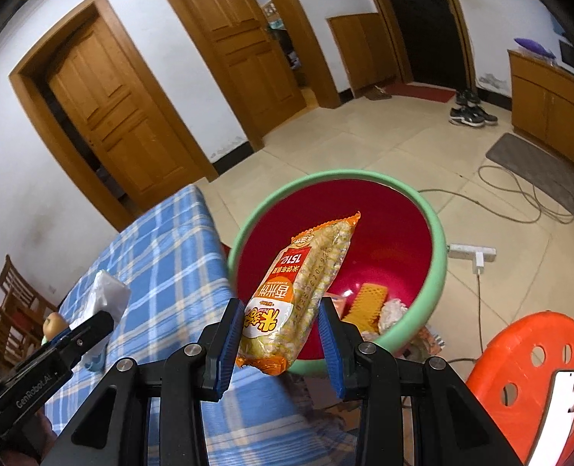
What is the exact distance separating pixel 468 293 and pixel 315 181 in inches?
25.18

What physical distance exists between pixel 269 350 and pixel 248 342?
0.47 inches

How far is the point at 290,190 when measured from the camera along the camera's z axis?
0.316 metres

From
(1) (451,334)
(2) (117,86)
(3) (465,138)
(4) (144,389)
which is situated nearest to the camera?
(4) (144,389)

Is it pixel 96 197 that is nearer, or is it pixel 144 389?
pixel 144 389

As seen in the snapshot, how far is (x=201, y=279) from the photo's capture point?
246 millimetres

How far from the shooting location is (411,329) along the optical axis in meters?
0.142

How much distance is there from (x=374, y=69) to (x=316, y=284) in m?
2.605

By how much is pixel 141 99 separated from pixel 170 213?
1.713 m

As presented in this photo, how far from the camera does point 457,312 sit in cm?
54.3

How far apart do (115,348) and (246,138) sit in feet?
6.009

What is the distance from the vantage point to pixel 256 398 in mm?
138

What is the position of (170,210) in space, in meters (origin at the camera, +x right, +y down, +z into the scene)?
(-0.219, -0.043, 0.404)

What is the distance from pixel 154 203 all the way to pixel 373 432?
239.0cm

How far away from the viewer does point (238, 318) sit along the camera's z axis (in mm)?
100

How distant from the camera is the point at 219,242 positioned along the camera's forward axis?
0.308 m

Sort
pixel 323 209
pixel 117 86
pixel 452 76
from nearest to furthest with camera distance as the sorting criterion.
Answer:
pixel 323 209 → pixel 117 86 → pixel 452 76

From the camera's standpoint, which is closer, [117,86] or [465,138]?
[465,138]

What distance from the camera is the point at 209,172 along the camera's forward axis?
1.799 meters

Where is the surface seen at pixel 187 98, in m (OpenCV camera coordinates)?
(-0.711, -0.988, 1.403)

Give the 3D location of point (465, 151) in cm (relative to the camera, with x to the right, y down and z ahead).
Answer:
(99.3, -46.4, 97.7)

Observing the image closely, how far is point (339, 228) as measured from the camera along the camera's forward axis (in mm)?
133
